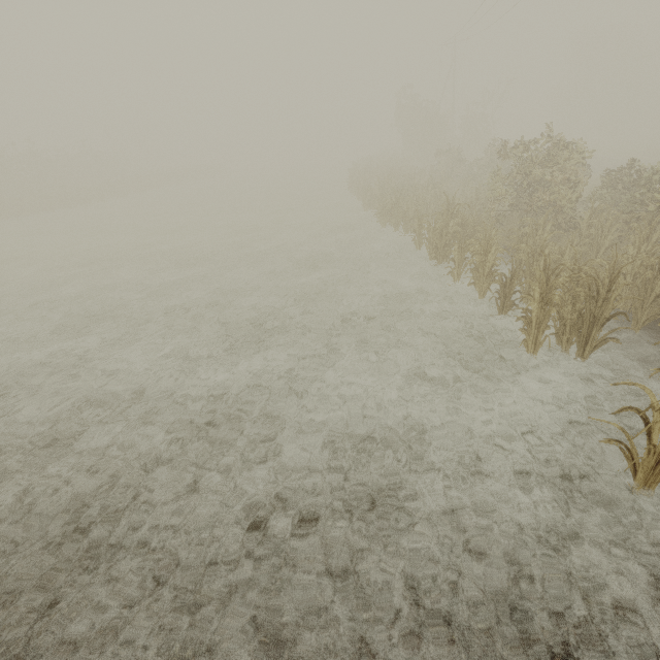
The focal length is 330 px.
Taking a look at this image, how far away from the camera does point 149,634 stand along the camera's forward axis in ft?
10.2

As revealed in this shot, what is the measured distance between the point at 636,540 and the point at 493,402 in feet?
7.43

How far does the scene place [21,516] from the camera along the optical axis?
425cm

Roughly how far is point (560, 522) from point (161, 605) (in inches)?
171

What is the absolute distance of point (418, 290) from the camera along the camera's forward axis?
9.55m

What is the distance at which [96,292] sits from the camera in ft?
37.0

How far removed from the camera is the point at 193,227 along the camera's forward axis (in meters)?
20.2

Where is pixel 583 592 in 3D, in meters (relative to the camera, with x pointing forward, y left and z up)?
(3.16, -2.43, -2.52)

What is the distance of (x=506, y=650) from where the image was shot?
284 cm

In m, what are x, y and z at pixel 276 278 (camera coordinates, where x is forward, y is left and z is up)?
(11.16, 1.80, 1.73)

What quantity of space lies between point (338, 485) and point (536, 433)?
300 cm

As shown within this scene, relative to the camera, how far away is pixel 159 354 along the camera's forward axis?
293 inches

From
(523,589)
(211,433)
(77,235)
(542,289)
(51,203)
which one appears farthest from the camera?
(51,203)

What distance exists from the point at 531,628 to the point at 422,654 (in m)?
1.02

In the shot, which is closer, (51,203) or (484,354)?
(484,354)

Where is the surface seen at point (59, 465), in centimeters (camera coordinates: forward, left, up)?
(491, 402, -202)

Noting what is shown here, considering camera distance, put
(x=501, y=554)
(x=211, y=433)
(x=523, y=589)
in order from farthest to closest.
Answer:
1. (x=211, y=433)
2. (x=501, y=554)
3. (x=523, y=589)

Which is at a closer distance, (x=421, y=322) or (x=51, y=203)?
(x=421, y=322)

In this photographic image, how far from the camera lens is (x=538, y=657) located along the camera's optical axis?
279cm

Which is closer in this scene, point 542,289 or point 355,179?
point 542,289
